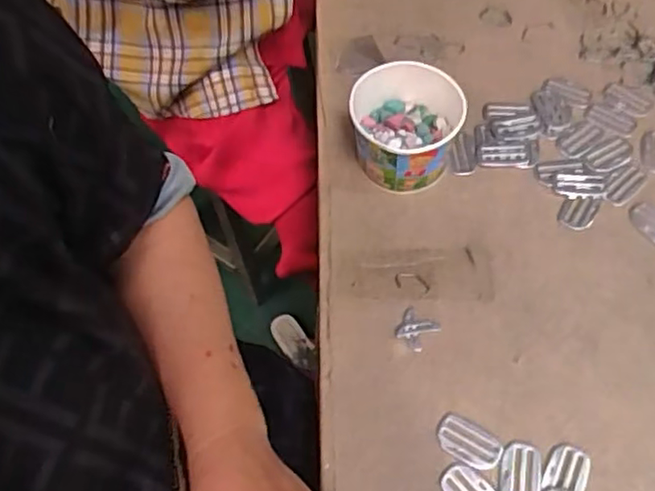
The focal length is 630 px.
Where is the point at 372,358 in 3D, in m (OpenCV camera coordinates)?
(0.034, 0.087, 0.486)

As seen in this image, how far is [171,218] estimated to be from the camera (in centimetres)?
41.7

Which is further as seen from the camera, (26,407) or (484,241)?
(484,241)

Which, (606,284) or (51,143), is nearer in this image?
(51,143)

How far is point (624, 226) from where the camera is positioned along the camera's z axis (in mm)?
532

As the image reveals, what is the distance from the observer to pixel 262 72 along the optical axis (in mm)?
747

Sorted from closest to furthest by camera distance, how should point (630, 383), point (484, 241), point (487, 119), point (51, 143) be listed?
point (51, 143), point (630, 383), point (484, 241), point (487, 119)

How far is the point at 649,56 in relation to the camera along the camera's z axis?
61.7cm

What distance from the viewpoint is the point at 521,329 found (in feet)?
1.60

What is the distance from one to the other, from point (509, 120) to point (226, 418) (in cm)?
38.4

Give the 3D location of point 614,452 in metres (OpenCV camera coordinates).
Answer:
(0.201, 0.145, 0.442)

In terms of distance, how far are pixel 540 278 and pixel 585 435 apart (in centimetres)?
12.5

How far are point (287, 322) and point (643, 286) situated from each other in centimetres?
91.4

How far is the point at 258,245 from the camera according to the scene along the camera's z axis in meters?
1.28

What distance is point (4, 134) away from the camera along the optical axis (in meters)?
0.24

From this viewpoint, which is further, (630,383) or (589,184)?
(589,184)

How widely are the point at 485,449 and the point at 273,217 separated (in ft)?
1.37

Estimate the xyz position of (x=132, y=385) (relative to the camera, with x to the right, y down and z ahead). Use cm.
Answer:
(-10.4, 7.4, 33.5)

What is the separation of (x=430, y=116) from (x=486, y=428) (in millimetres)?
268

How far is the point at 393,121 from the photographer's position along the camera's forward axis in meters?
0.55

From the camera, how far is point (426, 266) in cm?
52.2

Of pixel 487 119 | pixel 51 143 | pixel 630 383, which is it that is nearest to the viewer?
pixel 51 143

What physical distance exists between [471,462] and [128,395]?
0.25 meters
